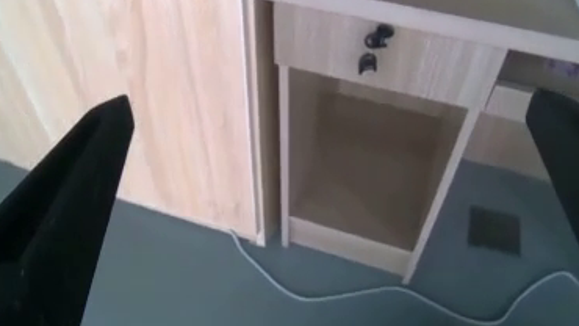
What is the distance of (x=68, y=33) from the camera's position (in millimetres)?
749

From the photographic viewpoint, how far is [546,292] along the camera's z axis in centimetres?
105.2

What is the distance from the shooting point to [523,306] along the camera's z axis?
103.6cm

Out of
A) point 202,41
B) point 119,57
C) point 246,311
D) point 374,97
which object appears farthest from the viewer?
point 374,97

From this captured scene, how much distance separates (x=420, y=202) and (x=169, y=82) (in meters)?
0.547

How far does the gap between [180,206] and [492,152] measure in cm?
70.8

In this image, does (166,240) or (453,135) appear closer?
(453,135)

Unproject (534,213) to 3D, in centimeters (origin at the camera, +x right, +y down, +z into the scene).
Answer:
(53.3, 11.2, 114.2)

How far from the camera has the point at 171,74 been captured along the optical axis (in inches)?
29.53

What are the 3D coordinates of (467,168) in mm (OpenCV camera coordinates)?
(411, 16, 1208)

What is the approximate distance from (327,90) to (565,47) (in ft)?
1.676

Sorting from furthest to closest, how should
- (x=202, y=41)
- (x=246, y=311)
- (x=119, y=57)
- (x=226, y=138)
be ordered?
(x=246, y=311), (x=226, y=138), (x=119, y=57), (x=202, y=41)

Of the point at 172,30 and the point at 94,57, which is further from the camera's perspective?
the point at 94,57

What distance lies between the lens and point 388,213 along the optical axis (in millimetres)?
1020

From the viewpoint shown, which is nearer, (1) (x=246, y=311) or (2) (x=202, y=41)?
(2) (x=202, y=41)

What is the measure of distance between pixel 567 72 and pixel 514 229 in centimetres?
57.0

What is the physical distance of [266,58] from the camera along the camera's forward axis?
0.719 m

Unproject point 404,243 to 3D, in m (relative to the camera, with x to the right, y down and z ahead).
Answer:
(0.216, 0.154, 0.985)

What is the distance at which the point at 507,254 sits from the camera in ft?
3.584

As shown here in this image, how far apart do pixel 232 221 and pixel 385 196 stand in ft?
1.011

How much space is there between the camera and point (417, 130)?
1.128 meters

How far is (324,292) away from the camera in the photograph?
1.042 m

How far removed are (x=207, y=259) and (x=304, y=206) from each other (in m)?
0.233
